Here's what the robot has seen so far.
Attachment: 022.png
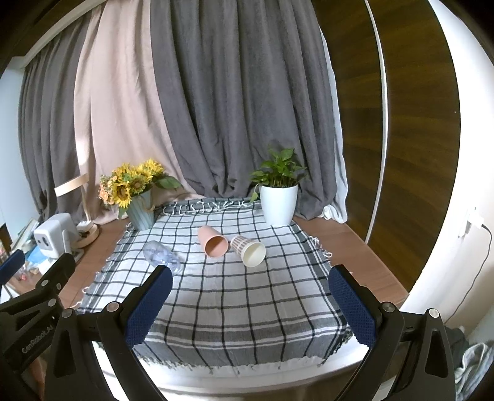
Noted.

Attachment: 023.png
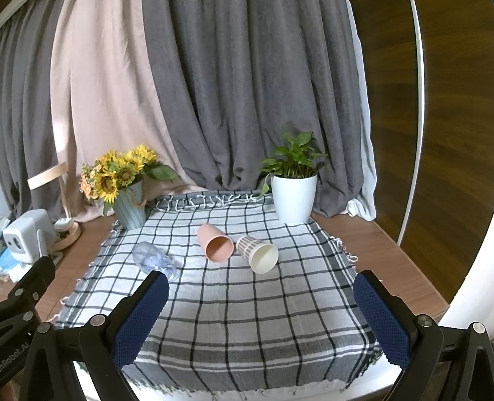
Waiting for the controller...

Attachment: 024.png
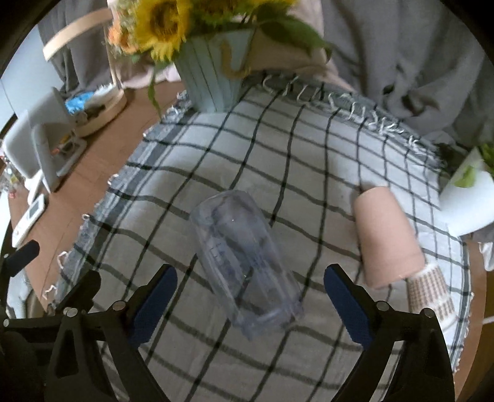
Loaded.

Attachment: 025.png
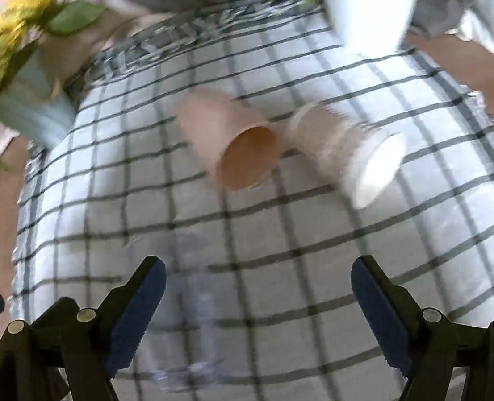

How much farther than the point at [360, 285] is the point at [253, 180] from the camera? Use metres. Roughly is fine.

Approximately 0.17m

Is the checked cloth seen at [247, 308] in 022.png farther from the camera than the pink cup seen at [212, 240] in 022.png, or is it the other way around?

The pink cup

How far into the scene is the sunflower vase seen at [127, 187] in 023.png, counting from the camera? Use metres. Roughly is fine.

Approximately 0.65m

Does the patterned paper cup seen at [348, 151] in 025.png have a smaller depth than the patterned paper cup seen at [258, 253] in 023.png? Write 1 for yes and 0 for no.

1

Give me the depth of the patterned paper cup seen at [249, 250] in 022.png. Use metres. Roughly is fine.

Approximately 0.50m

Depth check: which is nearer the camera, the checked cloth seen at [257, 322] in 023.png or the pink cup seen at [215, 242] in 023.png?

The checked cloth

